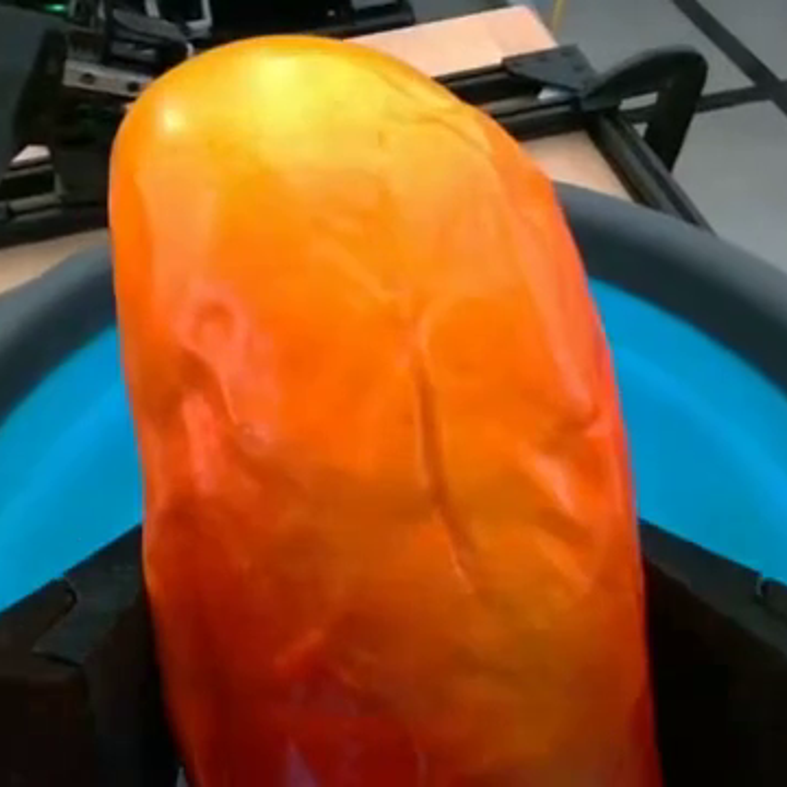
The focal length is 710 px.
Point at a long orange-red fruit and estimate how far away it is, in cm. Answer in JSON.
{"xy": [392, 543], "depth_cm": 6.2}
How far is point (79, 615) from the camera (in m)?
0.066
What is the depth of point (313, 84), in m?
0.070
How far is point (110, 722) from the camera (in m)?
0.064
